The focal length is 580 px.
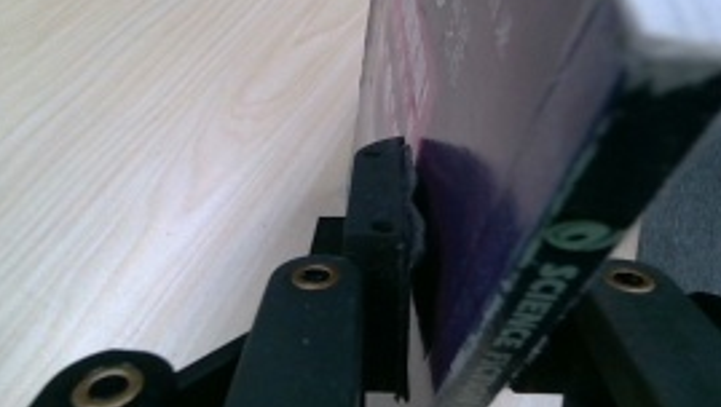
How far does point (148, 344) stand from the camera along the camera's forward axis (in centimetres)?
28.8

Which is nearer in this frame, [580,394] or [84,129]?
[580,394]

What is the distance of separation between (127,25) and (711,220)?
1.202m

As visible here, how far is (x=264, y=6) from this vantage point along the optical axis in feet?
1.460

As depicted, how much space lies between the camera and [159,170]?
1.142ft

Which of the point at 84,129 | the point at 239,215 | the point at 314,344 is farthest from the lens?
the point at 84,129

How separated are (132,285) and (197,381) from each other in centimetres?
25.7

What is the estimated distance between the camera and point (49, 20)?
420mm

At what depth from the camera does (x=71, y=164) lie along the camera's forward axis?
0.347m

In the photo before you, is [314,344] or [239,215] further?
[239,215]

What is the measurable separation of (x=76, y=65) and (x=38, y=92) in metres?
0.031

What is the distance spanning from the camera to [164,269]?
0.311 metres

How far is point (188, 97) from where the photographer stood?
38.4 centimetres

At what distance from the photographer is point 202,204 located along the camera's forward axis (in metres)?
0.336

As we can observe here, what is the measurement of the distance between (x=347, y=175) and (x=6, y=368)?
194 mm

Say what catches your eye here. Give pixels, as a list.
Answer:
- dark cover (494, 145)

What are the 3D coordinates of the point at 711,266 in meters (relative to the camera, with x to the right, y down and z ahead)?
(0.699, 0.126, 1.128)

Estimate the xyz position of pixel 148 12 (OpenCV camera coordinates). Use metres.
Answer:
(-0.158, -0.143, 0.432)
